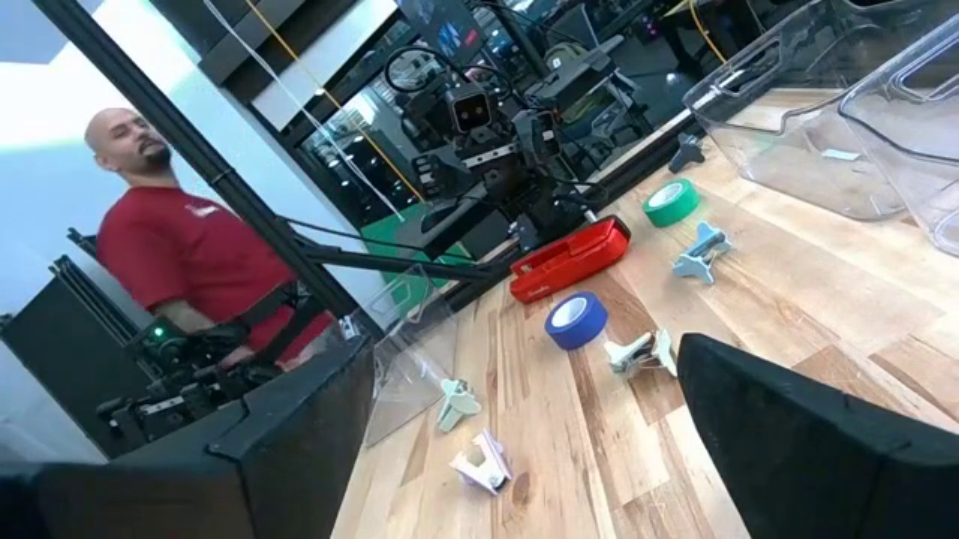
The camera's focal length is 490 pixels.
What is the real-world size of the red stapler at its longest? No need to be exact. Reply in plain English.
Probably 17 centimetres.
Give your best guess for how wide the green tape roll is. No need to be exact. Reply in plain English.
About 6 centimetres.
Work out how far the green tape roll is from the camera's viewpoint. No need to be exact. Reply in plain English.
Looks like 55 centimetres.
